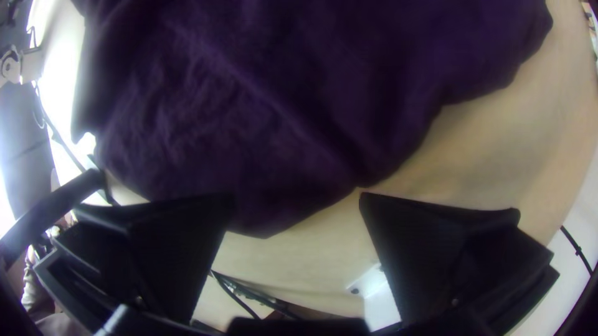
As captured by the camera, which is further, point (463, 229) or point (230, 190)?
point (230, 190)

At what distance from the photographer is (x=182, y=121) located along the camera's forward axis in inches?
4.48

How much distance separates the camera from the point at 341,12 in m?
0.08

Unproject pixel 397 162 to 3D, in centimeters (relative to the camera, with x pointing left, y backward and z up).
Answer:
(-5.3, -10.8, -1.1)

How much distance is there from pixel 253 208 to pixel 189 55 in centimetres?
9.9

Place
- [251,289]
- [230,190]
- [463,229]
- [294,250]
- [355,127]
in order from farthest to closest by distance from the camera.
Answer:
[251,289], [294,250], [230,190], [355,127], [463,229]

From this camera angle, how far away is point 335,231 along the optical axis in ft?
0.43

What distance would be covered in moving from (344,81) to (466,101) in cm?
7.3

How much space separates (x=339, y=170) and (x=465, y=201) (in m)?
0.10

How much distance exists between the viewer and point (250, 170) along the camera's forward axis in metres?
0.12

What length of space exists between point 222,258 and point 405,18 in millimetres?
218

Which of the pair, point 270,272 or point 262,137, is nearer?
point 262,137

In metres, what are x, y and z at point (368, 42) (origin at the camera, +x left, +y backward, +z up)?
(-0.032, -0.087, 0.046)

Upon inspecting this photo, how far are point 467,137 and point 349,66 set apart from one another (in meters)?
0.08

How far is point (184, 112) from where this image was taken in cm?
11.3

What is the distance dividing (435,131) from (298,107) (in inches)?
2.99

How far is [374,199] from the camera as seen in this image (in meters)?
0.09

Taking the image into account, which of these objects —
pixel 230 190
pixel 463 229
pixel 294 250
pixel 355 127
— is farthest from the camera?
pixel 294 250

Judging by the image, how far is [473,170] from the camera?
0.10 m

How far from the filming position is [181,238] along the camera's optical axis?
62 millimetres

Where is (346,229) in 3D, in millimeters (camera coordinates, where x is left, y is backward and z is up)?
(-31, -131, -58)

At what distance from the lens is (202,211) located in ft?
0.25

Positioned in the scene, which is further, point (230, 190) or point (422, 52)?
point (230, 190)
